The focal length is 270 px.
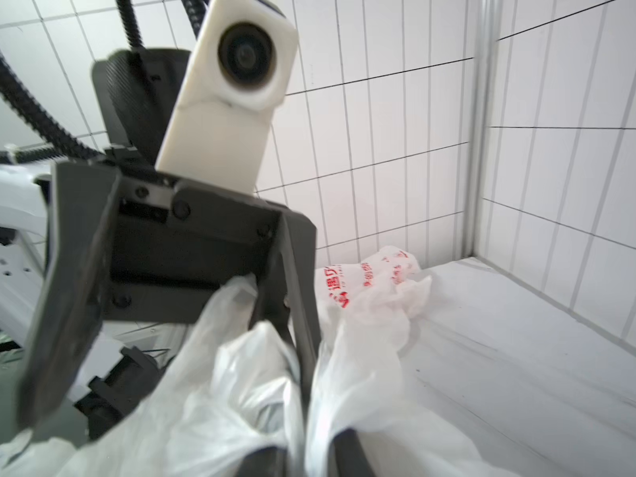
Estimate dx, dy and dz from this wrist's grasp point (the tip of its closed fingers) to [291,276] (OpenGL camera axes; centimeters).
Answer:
(-0.7, 3.6, -1.9)

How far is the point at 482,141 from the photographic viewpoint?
65.0 centimetres

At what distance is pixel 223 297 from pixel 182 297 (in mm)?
20

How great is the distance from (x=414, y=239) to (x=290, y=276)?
664mm

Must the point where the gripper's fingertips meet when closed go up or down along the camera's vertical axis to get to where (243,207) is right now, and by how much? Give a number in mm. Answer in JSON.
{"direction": "up", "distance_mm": 64}

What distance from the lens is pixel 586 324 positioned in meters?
0.475

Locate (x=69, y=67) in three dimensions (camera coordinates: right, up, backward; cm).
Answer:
(-43.2, 27.6, -43.9)

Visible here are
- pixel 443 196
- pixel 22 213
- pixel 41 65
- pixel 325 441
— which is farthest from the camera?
pixel 443 196

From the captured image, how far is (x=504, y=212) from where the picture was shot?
25.25 inches

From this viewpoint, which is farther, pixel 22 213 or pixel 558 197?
pixel 558 197

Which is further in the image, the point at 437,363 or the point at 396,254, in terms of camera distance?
the point at 396,254

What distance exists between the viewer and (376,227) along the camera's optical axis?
0.685m

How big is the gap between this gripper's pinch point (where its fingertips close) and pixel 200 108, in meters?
0.114

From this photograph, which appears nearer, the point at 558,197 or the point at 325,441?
the point at 325,441

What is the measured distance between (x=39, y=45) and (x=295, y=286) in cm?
63.8

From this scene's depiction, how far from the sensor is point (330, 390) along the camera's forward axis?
7.6 centimetres

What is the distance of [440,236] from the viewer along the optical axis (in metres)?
0.738

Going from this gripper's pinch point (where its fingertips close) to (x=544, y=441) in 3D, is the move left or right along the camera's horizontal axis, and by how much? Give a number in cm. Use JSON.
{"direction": "right", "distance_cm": 27.5}

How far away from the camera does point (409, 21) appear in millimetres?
544

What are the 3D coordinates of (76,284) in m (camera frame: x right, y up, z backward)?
(-0.069, -0.012, -0.072)

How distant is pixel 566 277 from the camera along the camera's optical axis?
532mm

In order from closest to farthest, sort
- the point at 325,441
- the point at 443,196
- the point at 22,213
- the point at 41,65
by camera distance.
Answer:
1. the point at 325,441
2. the point at 22,213
3. the point at 41,65
4. the point at 443,196

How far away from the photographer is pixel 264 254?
145 millimetres

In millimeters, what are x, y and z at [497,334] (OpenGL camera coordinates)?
(310, -156, -482)

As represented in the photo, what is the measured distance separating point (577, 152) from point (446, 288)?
31.5 cm

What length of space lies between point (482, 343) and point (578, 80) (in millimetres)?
428

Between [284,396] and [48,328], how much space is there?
6.5 cm
